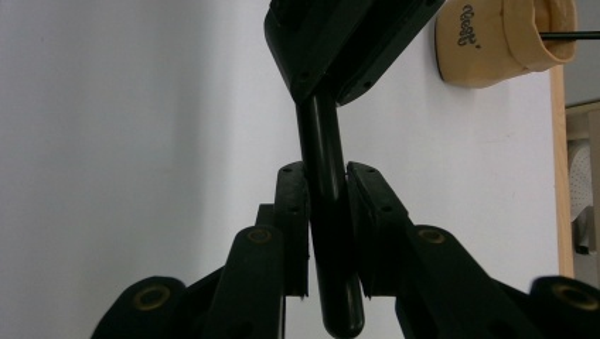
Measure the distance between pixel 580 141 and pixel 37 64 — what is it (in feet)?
6.925

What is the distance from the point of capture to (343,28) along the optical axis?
7.2cm

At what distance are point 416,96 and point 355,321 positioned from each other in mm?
224

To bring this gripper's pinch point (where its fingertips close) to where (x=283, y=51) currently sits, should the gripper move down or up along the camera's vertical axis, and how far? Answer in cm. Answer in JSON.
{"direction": "up", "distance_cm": 3.9}

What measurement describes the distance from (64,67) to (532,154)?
1.402ft

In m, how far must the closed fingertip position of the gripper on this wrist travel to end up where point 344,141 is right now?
0.111

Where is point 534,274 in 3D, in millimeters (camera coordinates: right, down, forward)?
(253, 114, 329)

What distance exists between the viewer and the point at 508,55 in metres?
0.230

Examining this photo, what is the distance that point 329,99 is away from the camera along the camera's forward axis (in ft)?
0.285

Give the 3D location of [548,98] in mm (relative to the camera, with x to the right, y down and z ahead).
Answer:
(306, -87, 375)

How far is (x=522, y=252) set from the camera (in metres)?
0.321

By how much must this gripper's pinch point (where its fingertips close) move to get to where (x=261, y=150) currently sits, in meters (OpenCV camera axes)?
(-0.032, -0.018, 0.075)

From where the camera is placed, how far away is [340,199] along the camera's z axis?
0.080 metres

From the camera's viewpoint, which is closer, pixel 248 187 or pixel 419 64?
pixel 248 187

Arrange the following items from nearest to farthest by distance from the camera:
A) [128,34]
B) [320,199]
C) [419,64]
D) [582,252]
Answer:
[320,199] → [128,34] → [419,64] → [582,252]

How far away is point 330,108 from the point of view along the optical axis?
0.086 metres

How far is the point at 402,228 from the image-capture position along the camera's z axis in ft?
0.222

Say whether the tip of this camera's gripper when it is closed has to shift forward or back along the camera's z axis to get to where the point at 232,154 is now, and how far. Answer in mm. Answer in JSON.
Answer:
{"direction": "forward", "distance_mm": 66}

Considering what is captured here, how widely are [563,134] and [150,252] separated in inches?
21.21

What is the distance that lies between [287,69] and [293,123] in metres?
0.115

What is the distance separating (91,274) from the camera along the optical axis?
0.142 meters

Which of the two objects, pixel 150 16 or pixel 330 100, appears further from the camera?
pixel 150 16

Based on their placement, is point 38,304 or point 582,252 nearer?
point 38,304

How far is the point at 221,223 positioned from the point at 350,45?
121 mm

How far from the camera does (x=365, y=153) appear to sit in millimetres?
227

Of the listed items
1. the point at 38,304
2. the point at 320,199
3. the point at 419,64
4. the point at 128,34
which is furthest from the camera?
the point at 419,64

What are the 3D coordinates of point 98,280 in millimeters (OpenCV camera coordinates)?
(-94, 52, 143)
